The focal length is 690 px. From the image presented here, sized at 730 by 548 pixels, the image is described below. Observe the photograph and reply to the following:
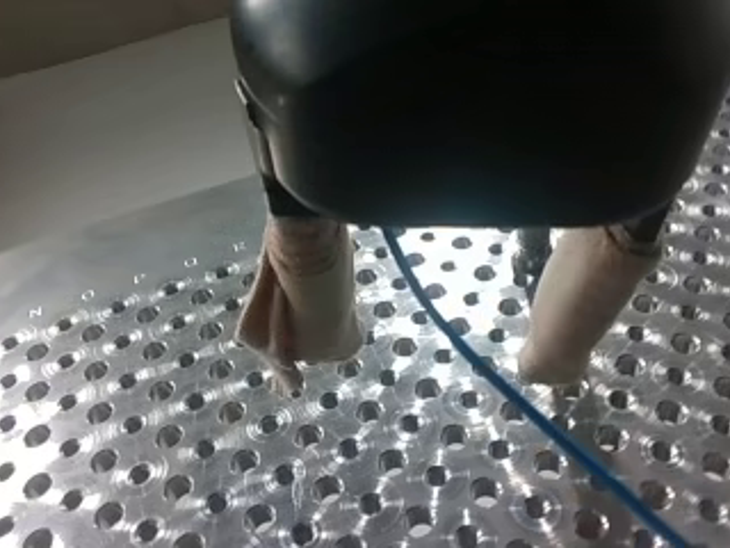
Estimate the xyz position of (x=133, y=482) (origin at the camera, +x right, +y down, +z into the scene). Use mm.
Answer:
(-69, 63, 212)

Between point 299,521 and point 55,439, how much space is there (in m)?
0.091

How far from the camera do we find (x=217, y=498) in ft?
0.664

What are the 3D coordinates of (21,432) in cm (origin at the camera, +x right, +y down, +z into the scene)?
(-11.2, 5.2, 23.3)

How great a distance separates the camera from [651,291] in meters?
0.234

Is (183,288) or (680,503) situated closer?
(680,503)

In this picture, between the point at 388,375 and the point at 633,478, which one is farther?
the point at 388,375

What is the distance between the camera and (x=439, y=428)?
0.679ft

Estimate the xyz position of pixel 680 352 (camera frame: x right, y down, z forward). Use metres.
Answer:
(0.099, 0.025, 0.212)

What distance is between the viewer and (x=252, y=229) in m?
0.296

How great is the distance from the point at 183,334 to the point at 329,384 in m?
0.062

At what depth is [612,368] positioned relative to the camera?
21.2cm

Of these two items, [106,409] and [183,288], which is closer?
[106,409]

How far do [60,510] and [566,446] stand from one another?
0.149 meters

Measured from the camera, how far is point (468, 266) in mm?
258

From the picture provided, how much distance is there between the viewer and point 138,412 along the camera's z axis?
9.11 inches

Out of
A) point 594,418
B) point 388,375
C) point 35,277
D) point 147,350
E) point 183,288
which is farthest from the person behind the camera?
point 35,277

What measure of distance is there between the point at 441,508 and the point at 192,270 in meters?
0.146

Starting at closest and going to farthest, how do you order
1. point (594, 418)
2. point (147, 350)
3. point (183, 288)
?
point (594, 418)
point (147, 350)
point (183, 288)

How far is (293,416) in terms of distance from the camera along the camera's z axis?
219mm

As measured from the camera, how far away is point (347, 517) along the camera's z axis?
0.624 ft

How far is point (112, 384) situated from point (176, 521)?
0.064m
